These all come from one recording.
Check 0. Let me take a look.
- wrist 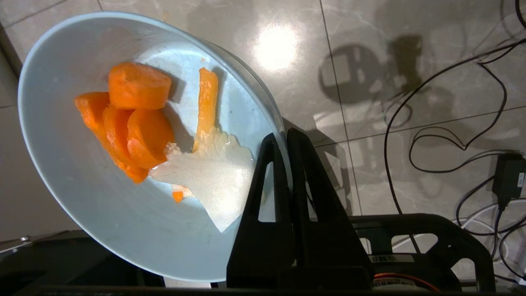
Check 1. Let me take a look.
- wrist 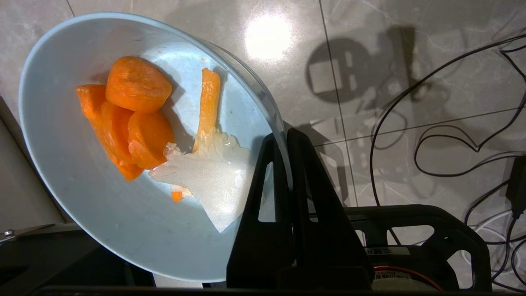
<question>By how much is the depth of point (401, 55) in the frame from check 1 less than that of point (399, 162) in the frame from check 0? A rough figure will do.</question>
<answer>17 centimetres.</answer>
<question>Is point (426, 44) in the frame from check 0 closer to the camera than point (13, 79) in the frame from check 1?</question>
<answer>Yes.</answer>
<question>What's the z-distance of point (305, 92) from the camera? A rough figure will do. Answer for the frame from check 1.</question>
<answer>About 65 centimetres.</answer>
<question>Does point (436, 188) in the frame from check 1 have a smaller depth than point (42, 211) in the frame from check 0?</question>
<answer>Yes.</answer>
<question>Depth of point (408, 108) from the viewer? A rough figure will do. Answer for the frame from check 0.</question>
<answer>About 70 centimetres.</answer>
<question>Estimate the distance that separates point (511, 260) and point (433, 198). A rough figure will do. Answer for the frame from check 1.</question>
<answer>About 28 centimetres.</answer>
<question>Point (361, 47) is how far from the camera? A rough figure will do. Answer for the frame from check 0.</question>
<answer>About 67 centimetres.</answer>
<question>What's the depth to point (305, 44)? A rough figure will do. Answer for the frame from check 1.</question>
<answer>About 61 centimetres.</answer>
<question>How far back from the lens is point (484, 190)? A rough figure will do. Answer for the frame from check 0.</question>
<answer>About 74 centimetres.</answer>
